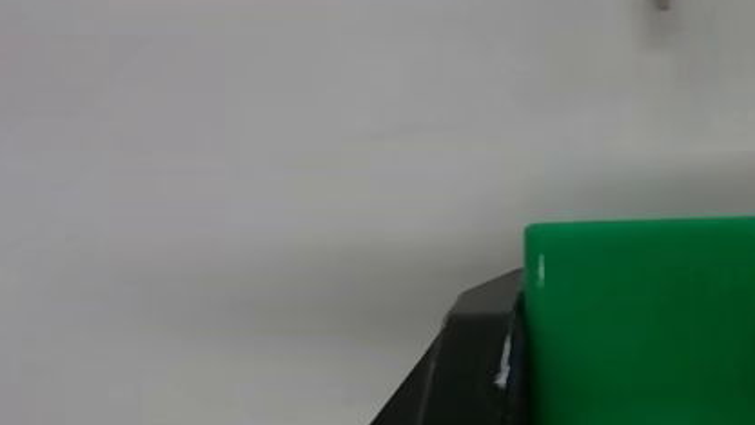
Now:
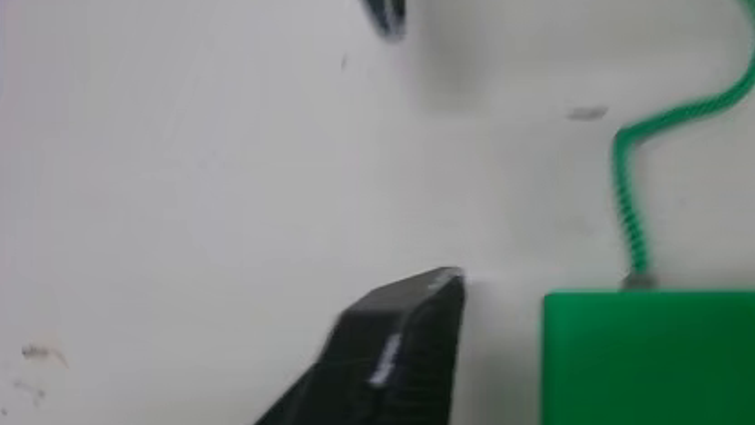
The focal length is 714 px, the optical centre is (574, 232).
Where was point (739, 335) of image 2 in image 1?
moved
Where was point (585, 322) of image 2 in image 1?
moved
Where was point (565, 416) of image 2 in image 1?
moved
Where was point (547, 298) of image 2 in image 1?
moved
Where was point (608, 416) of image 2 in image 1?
moved
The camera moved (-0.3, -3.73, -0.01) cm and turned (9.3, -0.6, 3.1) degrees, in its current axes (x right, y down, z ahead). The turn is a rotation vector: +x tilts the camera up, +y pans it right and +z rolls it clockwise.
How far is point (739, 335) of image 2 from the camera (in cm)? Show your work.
Match in image 1: it moved, so can't triangulate
Depth by eye ≈ 9.1 cm
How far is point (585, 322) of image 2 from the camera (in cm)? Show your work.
Match in image 1: it moved, so can't triangulate
Depth by eye ≈ 9.2 cm
